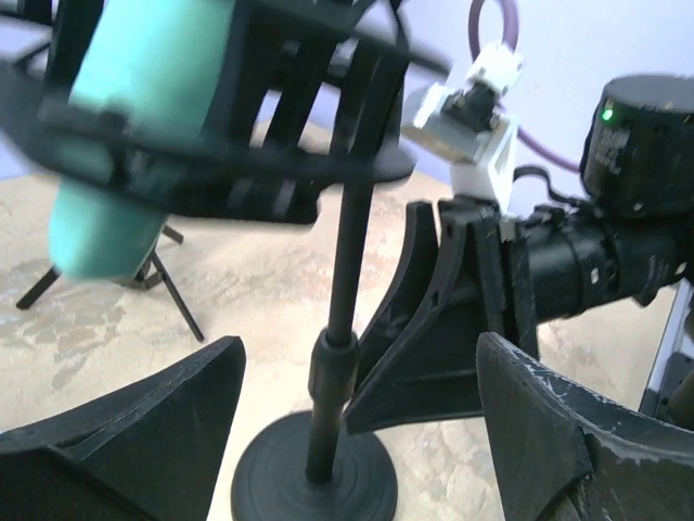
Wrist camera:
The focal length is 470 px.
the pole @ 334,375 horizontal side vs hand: left
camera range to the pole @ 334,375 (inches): 9
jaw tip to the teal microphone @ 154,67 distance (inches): 4
